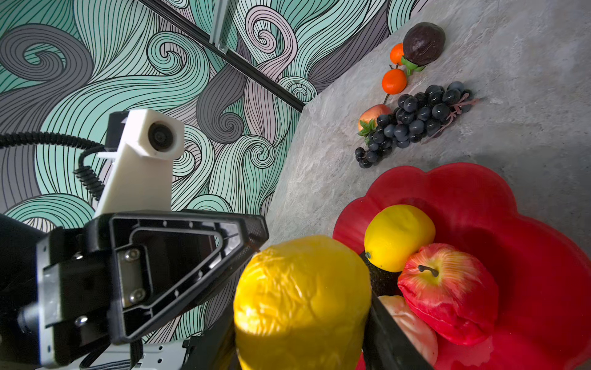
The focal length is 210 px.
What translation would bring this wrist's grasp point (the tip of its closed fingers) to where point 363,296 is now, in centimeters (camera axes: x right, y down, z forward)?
(2.3, -1.2, -2.0)

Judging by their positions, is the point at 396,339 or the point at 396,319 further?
the point at 396,319

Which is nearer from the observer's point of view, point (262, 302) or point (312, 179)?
point (262, 302)

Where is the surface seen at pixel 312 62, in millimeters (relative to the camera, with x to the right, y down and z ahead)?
(28, -379, 703)

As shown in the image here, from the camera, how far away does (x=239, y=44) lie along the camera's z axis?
29.05 inches

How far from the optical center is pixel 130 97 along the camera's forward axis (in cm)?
63.2

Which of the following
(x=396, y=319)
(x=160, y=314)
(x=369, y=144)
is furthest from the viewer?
(x=369, y=144)

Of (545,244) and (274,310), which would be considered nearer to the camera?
(274,310)

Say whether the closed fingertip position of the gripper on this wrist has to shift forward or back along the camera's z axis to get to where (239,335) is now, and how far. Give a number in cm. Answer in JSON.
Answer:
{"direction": "back", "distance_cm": 2.7}

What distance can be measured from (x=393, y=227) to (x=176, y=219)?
193mm

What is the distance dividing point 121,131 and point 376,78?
493mm

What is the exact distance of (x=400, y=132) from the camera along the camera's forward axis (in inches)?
11.77

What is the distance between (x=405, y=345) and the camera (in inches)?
2.50

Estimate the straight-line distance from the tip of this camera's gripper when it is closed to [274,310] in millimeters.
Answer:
33

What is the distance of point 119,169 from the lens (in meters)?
0.139

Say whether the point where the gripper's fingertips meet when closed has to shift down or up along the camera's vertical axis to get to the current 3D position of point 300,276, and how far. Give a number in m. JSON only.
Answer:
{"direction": "up", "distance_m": 0.021}

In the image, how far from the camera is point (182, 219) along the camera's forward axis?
0.383ft

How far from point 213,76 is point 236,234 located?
80.8 centimetres

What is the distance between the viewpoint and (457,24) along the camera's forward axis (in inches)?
13.61

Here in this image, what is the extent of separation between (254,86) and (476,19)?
702 mm

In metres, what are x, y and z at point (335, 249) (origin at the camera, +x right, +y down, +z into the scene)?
(0.012, 0.024, 0.081)

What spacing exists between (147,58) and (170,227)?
2.602 ft

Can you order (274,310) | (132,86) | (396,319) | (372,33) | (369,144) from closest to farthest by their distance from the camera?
1. (274,310)
2. (396,319)
3. (369,144)
4. (372,33)
5. (132,86)

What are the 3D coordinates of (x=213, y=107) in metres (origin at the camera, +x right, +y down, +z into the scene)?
(-0.326, -0.254, 0.749)

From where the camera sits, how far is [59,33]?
0.567 m

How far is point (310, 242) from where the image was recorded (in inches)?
3.26

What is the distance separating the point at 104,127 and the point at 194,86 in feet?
0.931
